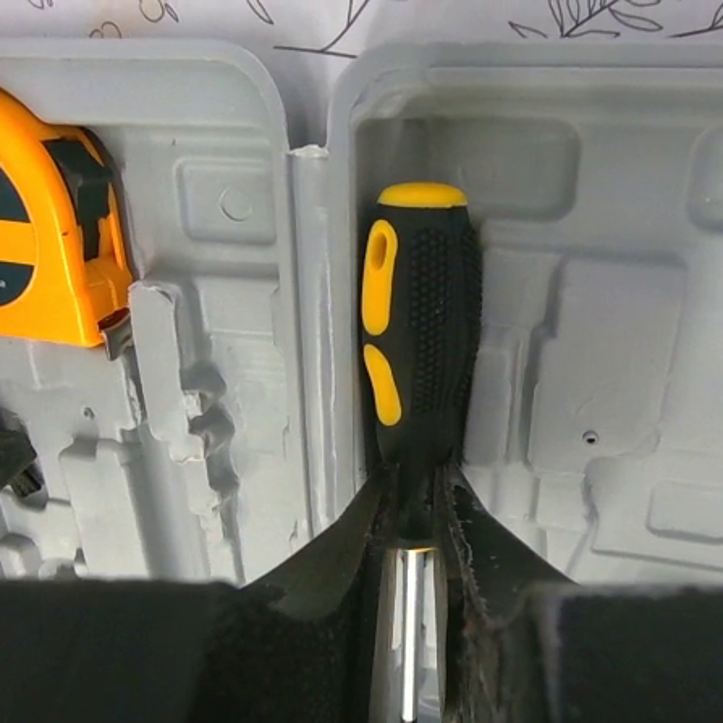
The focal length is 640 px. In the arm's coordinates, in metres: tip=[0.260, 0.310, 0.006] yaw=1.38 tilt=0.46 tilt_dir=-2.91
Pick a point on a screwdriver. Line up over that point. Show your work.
Screwdriver: pixel (422, 257)
Where the gripper would land: (416, 474)
Gap right in the image ≈ 0.003 m
Gap up in the image ≈ 0.054 m
Image right, in the arm's axes = (cos(yaw), sin(yaw)) = (cos(1.38), sin(1.38)) = (0.190, 0.982)
Image up, in the arm's axes = (-sin(yaw), cos(yaw)) = (-0.982, 0.190)
Move = gap right × image right + gap up × image up = 0.003 × (0.190, 0.982) + 0.054 × (-0.982, 0.190) = (-0.052, 0.013) m
New position = tip + move = (0.260, 0.310) + (-0.052, 0.013) = (0.208, 0.323) m
Distance to move = √((-0.052)² + 0.013²) = 0.054 m
Lined up to begin with (within 0.02 m)? 0.054 ≥ 0.02, so no
